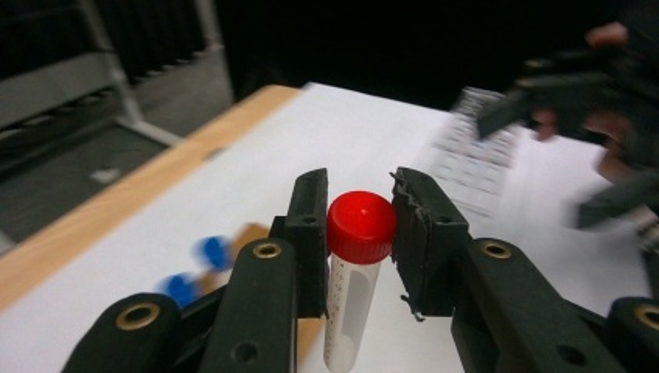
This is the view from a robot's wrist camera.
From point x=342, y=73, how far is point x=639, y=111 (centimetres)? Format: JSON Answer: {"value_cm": 116.5}
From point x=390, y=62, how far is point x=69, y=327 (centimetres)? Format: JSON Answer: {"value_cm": 107.2}
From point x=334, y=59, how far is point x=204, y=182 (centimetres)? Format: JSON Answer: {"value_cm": 99.4}
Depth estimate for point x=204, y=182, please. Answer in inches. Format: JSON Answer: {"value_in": 16.8}
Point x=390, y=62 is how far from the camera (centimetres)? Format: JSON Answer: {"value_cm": 111.4}
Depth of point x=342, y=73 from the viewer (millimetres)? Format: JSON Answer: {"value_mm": 1291}
